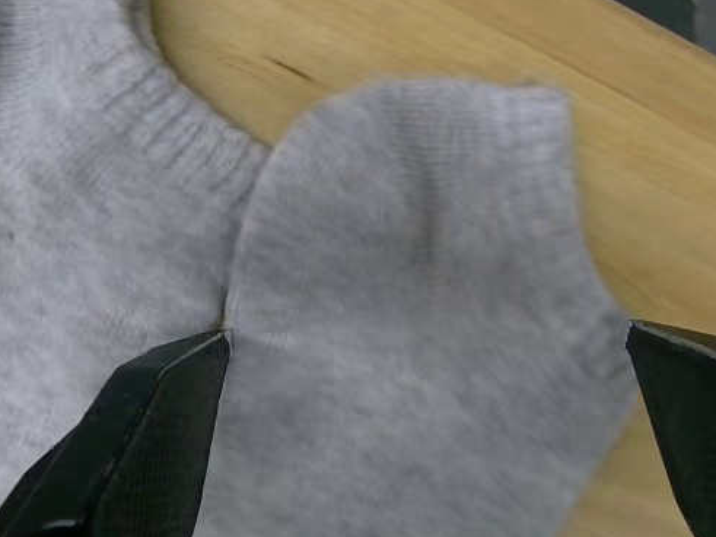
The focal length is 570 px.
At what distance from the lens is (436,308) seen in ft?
0.39

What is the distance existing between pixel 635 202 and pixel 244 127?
0.09 meters

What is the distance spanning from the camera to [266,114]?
0.12 metres

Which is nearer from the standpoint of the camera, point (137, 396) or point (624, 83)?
point (137, 396)

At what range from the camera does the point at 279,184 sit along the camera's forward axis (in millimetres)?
109

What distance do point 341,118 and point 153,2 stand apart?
46 millimetres

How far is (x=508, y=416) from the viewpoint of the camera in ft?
0.40

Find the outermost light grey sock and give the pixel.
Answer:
(410, 361)

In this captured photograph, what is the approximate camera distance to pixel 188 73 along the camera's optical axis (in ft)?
0.39

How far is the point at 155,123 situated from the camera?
0.12 m

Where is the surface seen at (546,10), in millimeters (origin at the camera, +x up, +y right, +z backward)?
(56, 41, -124)

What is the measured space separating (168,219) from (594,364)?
93 mm

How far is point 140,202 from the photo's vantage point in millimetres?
114

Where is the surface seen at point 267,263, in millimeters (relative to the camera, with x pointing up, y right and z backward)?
(1, -17, -110)

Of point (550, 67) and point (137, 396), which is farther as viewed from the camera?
point (550, 67)

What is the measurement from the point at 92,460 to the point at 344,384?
60 millimetres

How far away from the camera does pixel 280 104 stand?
0.390ft
